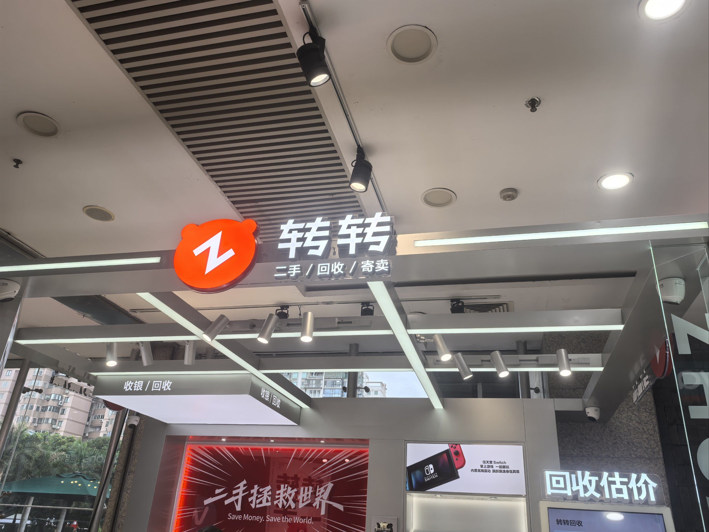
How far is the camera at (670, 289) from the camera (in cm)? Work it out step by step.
Edges: (672, 277), (672, 303)
Physical size ≈ 11.2 cm
Apparent size = 303 - 277 = 26 px
Focal length ≈ 550 px
Depth = focal length · physical size / apparent size = 550 · 11.2 / 26 = 236.9 cm
